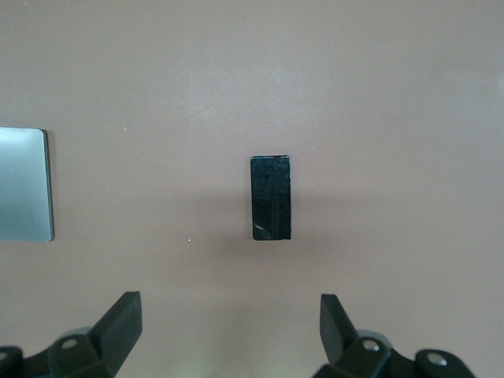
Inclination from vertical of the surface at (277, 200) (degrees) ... 89
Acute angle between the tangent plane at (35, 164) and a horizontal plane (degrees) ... 2
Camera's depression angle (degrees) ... 80
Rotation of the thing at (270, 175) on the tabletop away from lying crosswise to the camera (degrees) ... 89
